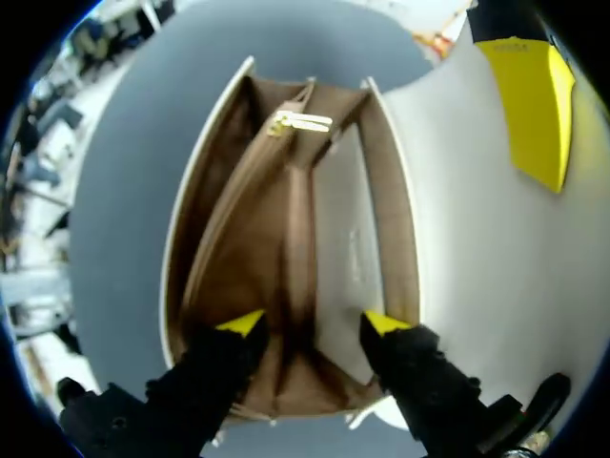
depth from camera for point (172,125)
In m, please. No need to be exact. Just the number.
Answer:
0.16
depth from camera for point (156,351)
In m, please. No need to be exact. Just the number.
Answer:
0.13
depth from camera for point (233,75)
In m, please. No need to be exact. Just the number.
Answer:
0.18
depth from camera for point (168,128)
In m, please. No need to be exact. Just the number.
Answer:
0.16
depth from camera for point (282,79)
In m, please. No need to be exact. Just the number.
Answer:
0.20
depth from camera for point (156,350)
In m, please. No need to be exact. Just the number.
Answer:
0.14
